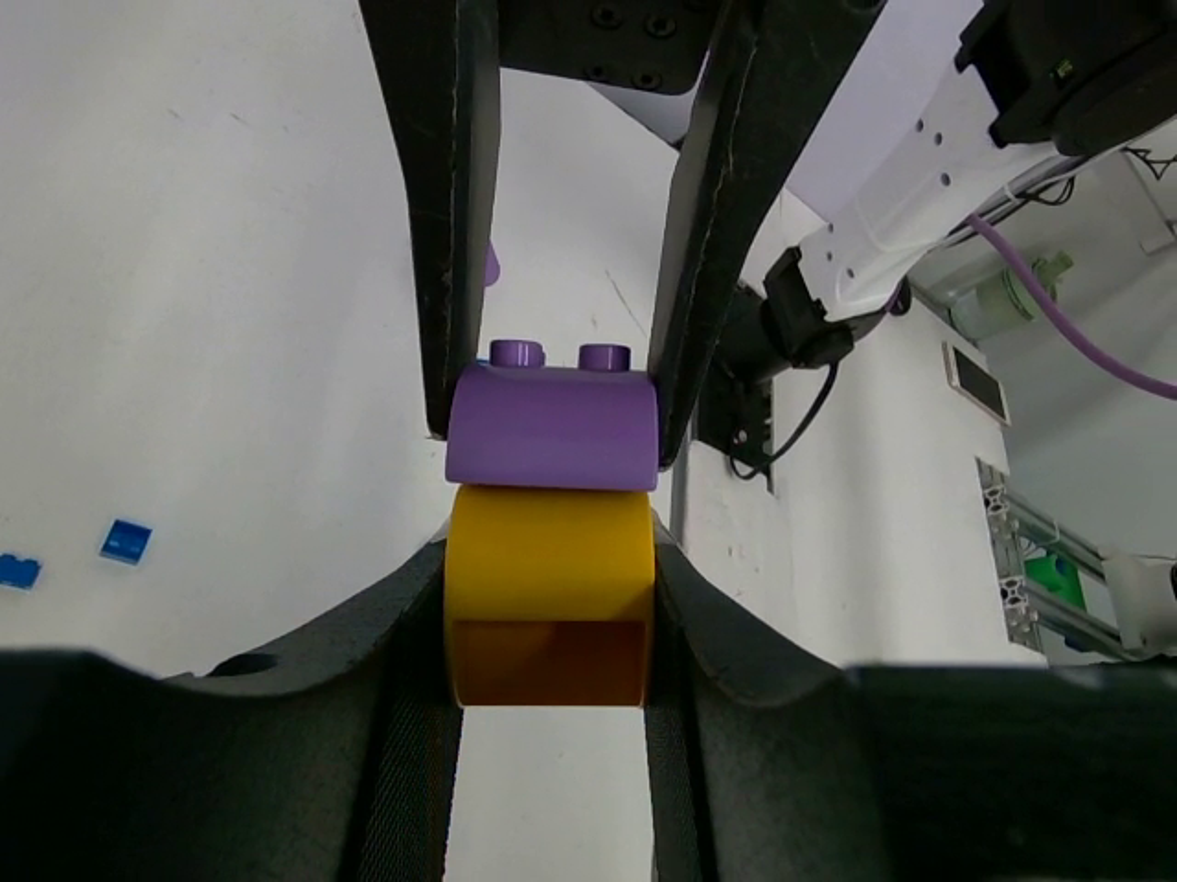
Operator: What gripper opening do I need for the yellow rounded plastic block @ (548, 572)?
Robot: approximately 3.1 cm
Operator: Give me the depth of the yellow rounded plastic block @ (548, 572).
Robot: approximately 10.6 cm
